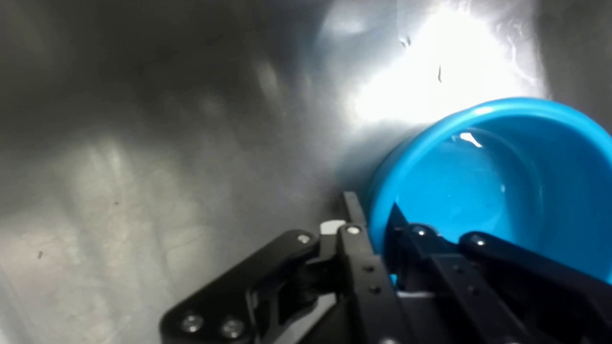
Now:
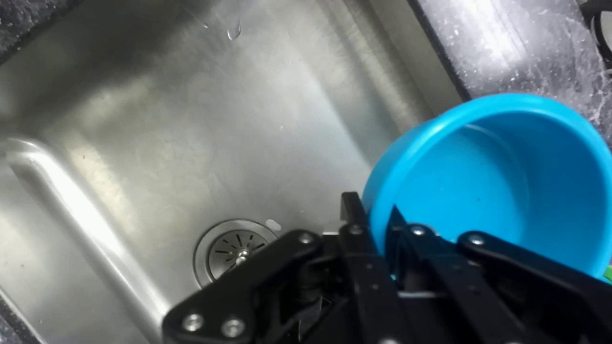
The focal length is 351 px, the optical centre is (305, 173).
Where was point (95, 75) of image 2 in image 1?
[111, 89]
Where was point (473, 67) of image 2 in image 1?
out of view
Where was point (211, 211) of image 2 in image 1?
out of view
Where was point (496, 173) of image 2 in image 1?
moved
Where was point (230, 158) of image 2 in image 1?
hidden
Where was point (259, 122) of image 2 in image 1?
hidden
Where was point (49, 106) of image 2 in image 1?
out of view
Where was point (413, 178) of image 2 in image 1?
moved
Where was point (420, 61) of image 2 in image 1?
out of view
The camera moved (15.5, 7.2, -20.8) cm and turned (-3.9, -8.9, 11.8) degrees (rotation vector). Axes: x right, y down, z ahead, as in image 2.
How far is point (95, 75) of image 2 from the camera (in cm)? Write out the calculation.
Match in image 1: (111, 89)
Lens distortion: small
Without the rotation = (111, 89) rotated by (3.9, 8.9, -11.8) degrees = (160, 104)
Disparity in x = 160 − 95 = 65 px
Pixels from centre = 160 − 305 = -145 px
Depth = (focal length × move right − pixels from centre × move ahead) ÷ disparity = (351 × 15.5 − (-145) × (-20.8)) ÷ 65 = (5440.5 − 3016) ÷ 65 = 2424.5 ÷ 65 = 37.3 cm
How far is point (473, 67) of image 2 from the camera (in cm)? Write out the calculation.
Match in image 1: out of view, so can't triangulate
Depth by eye ≈ 23.2 cm
